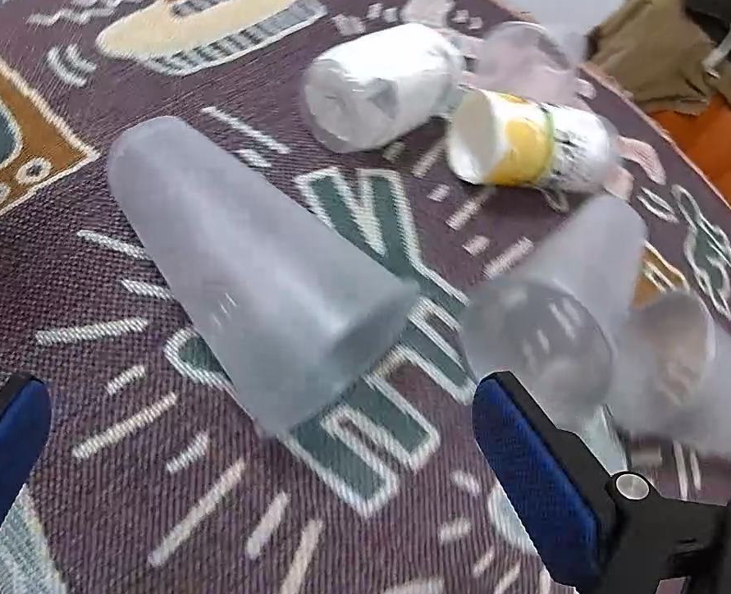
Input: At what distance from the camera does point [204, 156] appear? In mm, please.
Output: Looks like 213 mm.
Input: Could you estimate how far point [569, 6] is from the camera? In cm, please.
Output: Somewhere near 144 cm.
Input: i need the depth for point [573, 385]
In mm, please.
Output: I'd estimate 231 mm.
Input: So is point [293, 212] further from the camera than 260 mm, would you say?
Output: No
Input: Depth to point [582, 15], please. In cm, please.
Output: It's roughly 143 cm from the lens.
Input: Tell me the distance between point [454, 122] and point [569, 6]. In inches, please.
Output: Straight line: 61 in.
